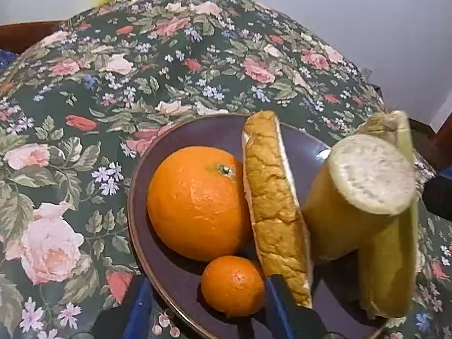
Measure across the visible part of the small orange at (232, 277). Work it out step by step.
Actual size ≈ 3.0 cm
Endpoints: (232, 255), (232, 317)
Apparent size = 317 - 255 = 62 px
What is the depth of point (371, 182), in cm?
9.3
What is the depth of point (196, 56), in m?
0.36
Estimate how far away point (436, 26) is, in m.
1.19
